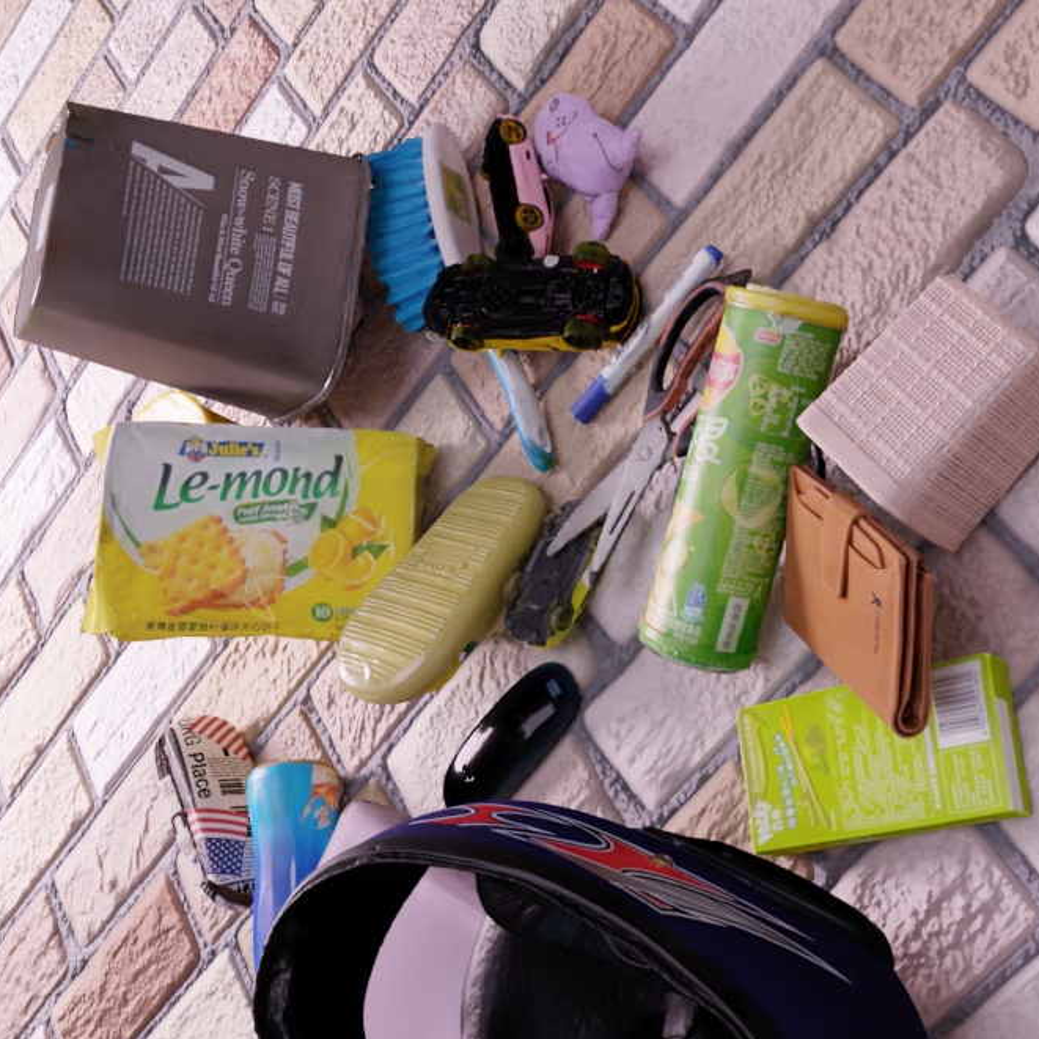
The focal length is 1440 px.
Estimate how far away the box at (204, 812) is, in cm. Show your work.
Edges: (186, 718), (248, 907)
True size ≈ 15.3 cm
Apparent size = √((248 − 186)² + (907 − 718)²) = 199 px
Distance from the camera = focal length × true size / apparent size = 1440 × 15.3 / 199 = 110.7 cm
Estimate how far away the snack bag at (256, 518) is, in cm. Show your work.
Edges: (98, 524), (417, 538)
True size ≈ 22.9 cm
Apparent size = √((417 − 98)² + (538 − 524)²) = 319 px
Distance from the camera = focal length × true size / apparent size = 1440 × 22.9 / 319 = 103.4 cm
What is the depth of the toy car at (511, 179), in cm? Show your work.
Edges: (501, 115), (530, 260)
True size ≈ 10.6 cm
Apparent size = √((530 − 501)² + (260 − 115)²) = 148 px
Distance from the camera = focal length × true size / apparent size = 1440 × 10.6 / 148 = 103.1 cm
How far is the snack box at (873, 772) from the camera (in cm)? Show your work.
Edges: (742, 777), (1018, 731)
True size ≈ 15.2 cm
Apparent size = √((1018 − 742)² + (777 − 731)²) = 280 px
Distance from the camera = focal length × true size / apparent size = 1440 × 15.2 / 280 = 78.2 cm
